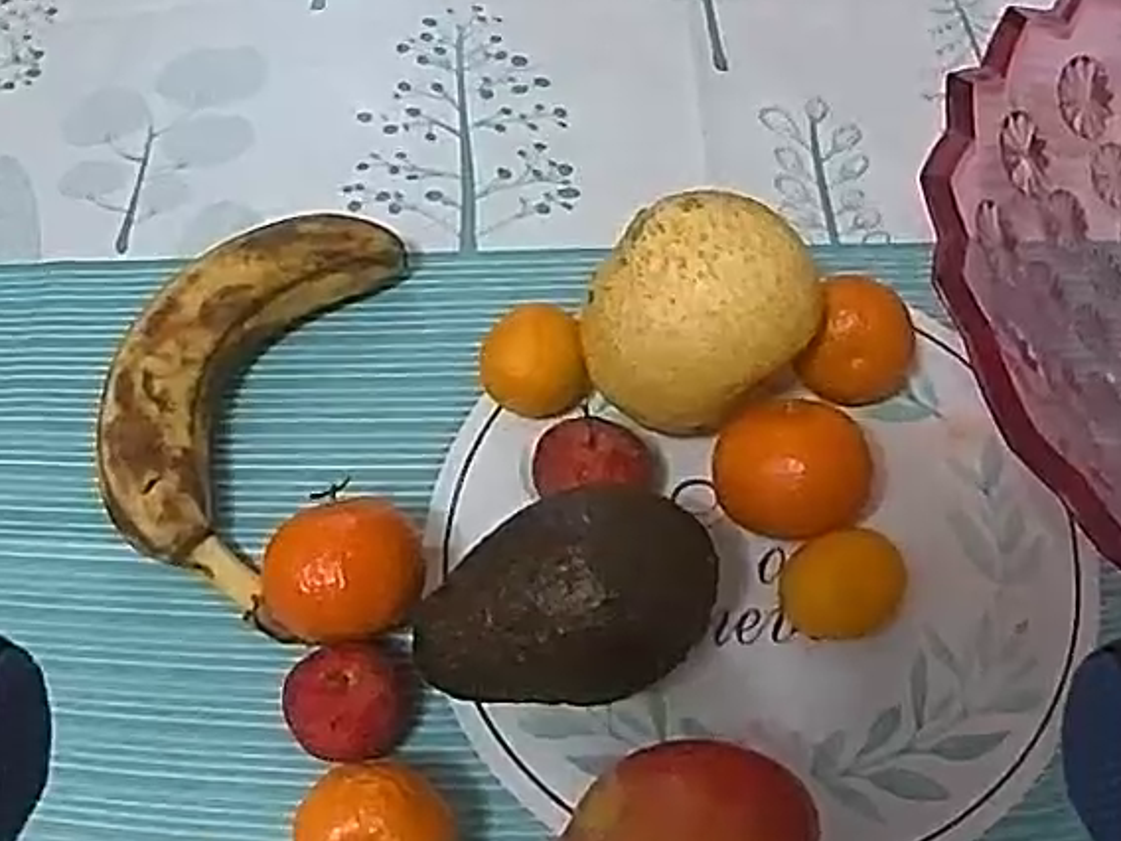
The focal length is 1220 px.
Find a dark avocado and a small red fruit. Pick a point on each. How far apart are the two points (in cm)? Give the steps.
Dark avocado: pixel (565, 597), depth: about 30.3 cm
Small red fruit: pixel (344, 699), depth: about 30.6 cm
Difference in the image plane: about 6.5 cm
Depth difference = 30.6 - 30.3 = 0.3 cm
Straight-line distance = sqrt(difference in the image plane^2 + depth difference^2) = sqrt(6.5^2 + 0.3^2) = 6.5 cm
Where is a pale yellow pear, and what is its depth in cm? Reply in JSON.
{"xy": [703, 310], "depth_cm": 33.2}
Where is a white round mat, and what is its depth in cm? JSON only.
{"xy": [966, 607], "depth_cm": 34.1}
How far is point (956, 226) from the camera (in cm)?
33.8
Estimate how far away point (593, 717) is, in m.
0.327
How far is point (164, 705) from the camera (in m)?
0.331
